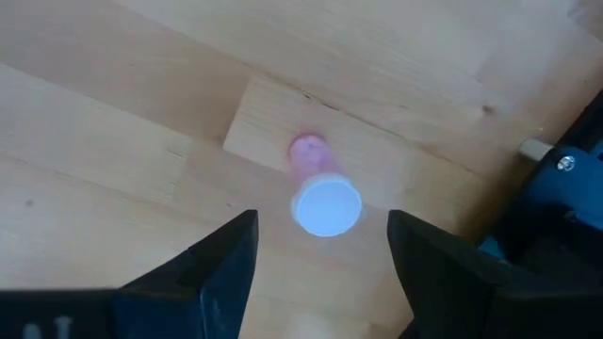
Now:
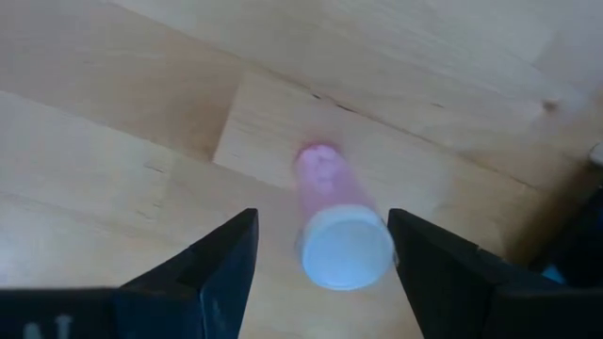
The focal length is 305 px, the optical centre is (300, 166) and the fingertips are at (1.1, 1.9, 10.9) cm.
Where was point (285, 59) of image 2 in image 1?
[282, 66]
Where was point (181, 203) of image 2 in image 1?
[194, 183]
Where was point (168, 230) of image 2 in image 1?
[182, 205]
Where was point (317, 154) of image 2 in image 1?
[308, 143]
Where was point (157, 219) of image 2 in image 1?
[174, 195]
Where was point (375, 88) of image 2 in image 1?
[353, 92]
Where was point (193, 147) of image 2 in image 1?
[207, 135]
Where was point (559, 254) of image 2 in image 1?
[498, 230]
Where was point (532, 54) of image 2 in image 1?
[473, 69]
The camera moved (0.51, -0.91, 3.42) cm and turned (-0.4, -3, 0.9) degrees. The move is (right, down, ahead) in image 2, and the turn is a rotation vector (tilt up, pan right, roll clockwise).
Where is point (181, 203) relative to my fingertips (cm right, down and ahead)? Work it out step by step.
Same point in image 1: (194, 183)
Lens distortion: small
Without the rotation = (194, 183) rotated by (0.4, 3, -0.9) degrees = (212, 182)
Disparity in x = 212 − 181 = 31 px
Pixels from centre = 212 − 300 = -88 px
Depth = (focal length × move right − pixels from centre × move ahead) / disparity = (305 × 0.51 − (-88) × 3.42) / 31 = (155.55 − (-300.96)) / 31 = 456.51 / 31 = 14.7 cm
Right of the camera = (x − centre x) × depth / focal length = (181 − 300) × 14.7 / 305 = -5.7 cm
Down from the camera = (y − centre y) × depth / focal length = (203 − 166) × 14.7 / 305 = 1.8 cm
Offset = (right, down, depth) − fingertips = (-5.7, 1.8, 14.7) − (1.1, 1.9, 10.9) = (-6.8, -0.1, 3.8) cm
Between the fingers? no
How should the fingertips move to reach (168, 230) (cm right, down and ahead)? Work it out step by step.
Same point in image 1: (182, 205)
Lens distortion: small
Without the rotation = (182, 205) rotated by (0.4, 3, -0.9) degrees = (201, 204)
Disparity in x = 201 − 168 = 33 px
Pixels from centre = 201 − 300 = -99 px
Depth = (focal length × move right − pixels from centre × move ahead) / disparity = (305 × 0.51 − (-99) × 3.42) / 33 = (155.55 − (-338.58)) / 33 = 494.13 / 33 = 15.0 cm
Right of the camera = (x − centre x) × depth / focal length = (168 − 300) × 15.0 / 305 = -6.5 cm
Down from the camera = (y − centre y) × depth / focal length = (230 − 166) × 15.0 / 305 = 3.1 cm
Offset = (right, down, depth) − fingertips = (-6.5, 3.1, 15.0) − (1.1, 1.9, 10.9) = (-7.6, 1.2, 4.1) cm
Between the fingers? no
